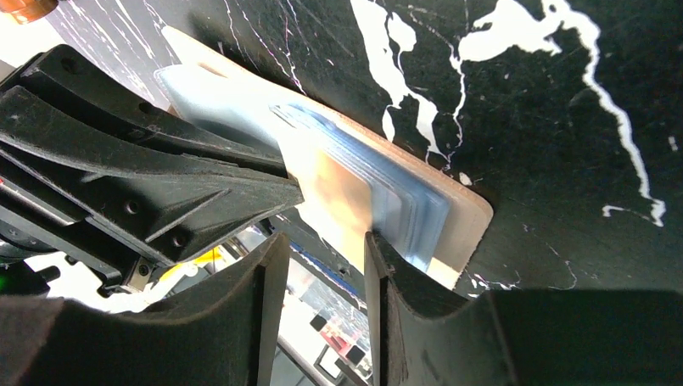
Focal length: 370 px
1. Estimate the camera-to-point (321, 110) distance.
129 mm
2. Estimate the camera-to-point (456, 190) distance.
107 mm
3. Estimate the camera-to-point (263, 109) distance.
148 mm
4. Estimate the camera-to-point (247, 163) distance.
172 mm
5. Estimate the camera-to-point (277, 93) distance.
141 mm
